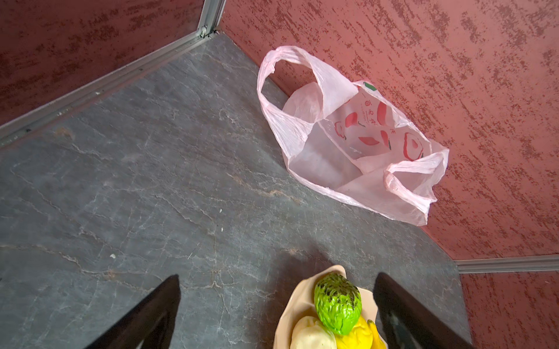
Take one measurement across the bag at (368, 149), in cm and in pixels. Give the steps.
Actual size ≈ 31.0 cm
Endpoints: (258, 94), (436, 183)
Size in the image = √((436 − 258)² + (183 − 94)²) = 199 px
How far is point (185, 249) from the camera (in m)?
0.283
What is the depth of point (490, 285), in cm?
70.9
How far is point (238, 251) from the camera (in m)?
0.323
